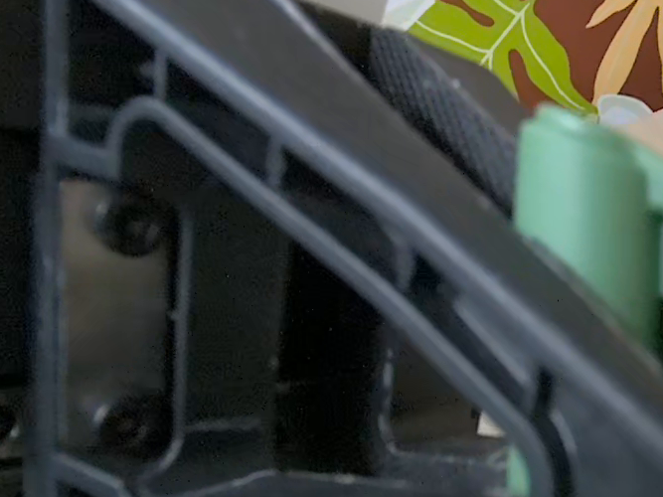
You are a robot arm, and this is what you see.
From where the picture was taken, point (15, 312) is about 9.3 cm away.
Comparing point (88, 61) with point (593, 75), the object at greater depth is point (593, 75).
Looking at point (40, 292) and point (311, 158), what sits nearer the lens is point (311, 158).
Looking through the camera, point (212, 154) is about 7.0 cm away.
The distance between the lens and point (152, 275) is 8.6 cm.
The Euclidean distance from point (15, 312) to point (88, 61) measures 3.0 cm.
